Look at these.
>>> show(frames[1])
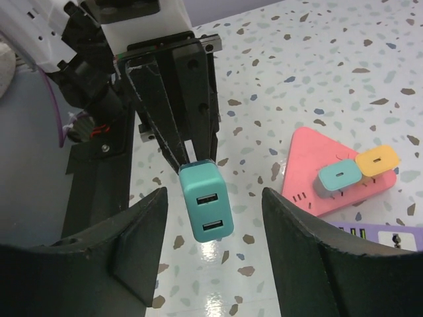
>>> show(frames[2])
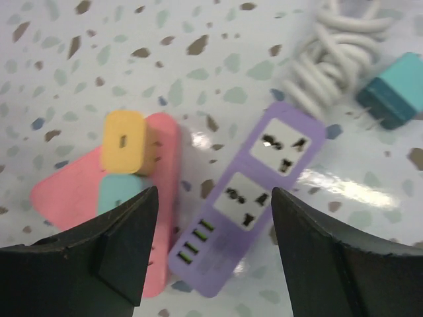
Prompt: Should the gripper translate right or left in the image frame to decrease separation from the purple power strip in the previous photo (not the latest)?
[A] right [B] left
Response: [A]

